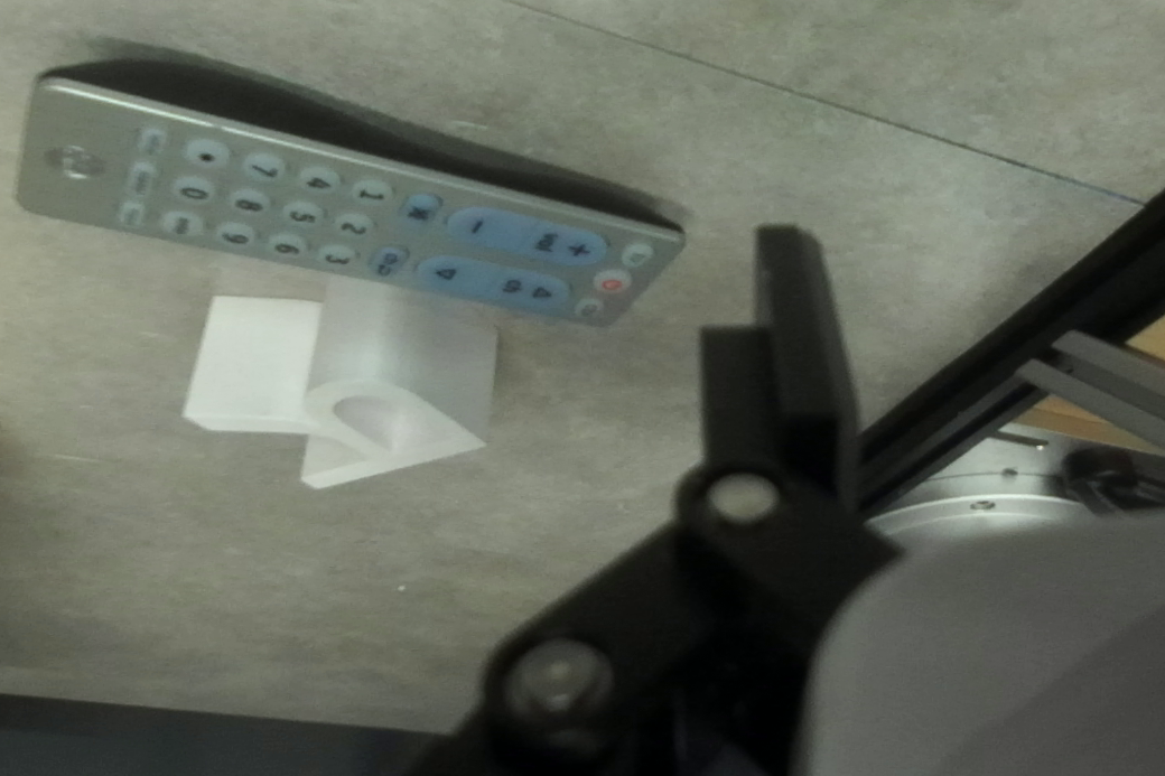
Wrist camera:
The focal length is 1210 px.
length of the remote: 149mm
